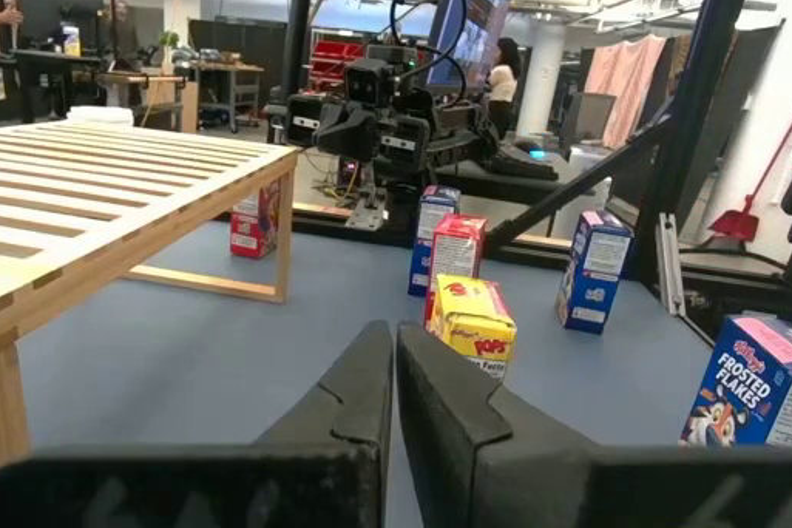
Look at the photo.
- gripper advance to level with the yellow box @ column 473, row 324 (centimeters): 15
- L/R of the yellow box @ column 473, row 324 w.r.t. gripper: right
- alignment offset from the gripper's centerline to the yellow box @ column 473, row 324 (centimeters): right: 6, down: 8
